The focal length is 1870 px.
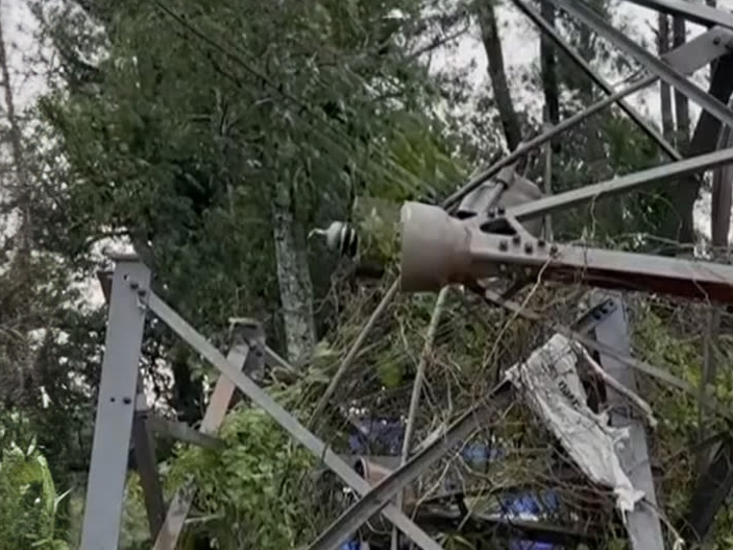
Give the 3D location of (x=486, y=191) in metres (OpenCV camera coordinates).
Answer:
(0.59, -0.41, 9.26)

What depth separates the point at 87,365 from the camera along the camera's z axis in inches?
1043

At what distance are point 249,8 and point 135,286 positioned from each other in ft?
39.0

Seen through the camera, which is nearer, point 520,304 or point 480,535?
point 520,304

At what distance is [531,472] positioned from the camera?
1006 centimetres

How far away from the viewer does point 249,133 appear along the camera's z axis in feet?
70.4

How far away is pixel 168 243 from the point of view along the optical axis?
22.7 meters

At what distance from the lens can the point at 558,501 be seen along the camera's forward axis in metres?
10.5

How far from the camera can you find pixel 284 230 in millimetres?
21438

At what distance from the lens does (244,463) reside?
1033 cm

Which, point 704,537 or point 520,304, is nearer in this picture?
point 520,304

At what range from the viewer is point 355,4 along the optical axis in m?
21.5

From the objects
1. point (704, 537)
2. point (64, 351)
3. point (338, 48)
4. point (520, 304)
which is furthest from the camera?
point (64, 351)

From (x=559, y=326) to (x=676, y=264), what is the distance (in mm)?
1133

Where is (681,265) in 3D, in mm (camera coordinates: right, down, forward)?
(1442, -43, 8537)

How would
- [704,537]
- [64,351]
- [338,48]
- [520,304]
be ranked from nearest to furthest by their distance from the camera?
[520,304] → [704,537] → [338,48] → [64,351]

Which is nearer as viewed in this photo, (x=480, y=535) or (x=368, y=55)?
(x=480, y=535)

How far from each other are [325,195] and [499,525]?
35.9ft

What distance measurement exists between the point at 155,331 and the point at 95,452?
1423 centimetres

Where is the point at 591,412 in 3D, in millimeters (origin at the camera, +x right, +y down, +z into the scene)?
(1182, 722, 9766)

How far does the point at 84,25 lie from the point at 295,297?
456 cm

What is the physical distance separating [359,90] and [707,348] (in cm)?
1180

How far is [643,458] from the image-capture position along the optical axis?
31.3 feet
